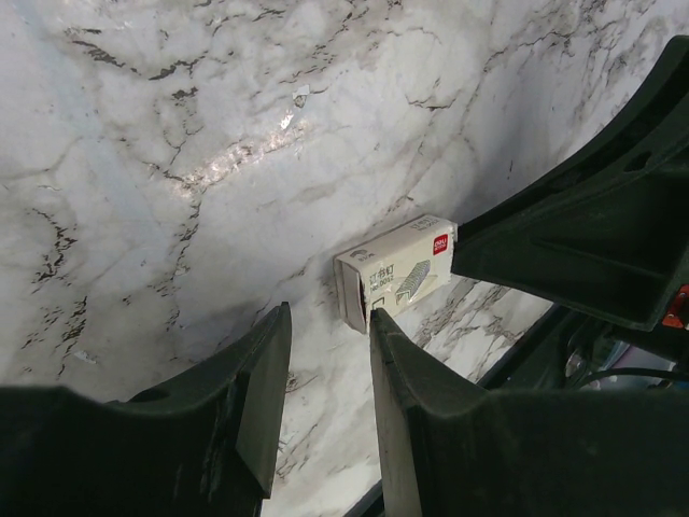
Say the depth of the point at (x=502, y=115).
Answer:
About 8.1 inches
Estimate how far the point at (x=141, y=148) lies from the point at (x=234, y=319) in the physical scene.
Answer:
About 2.5 inches
is the point at (x=132, y=327) behind the point at (x=566, y=238) depth-wise
Answer:
No
What's the camera's distance to the point at (x=278, y=275)?
Answer:
About 6.0 inches
Camera distance of the point at (x=141, y=148)?
Answer:
About 4.4 inches
which of the point at (x=234, y=319) and the point at (x=109, y=82) does the camera see from farther away
Answer:
The point at (x=234, y=319)
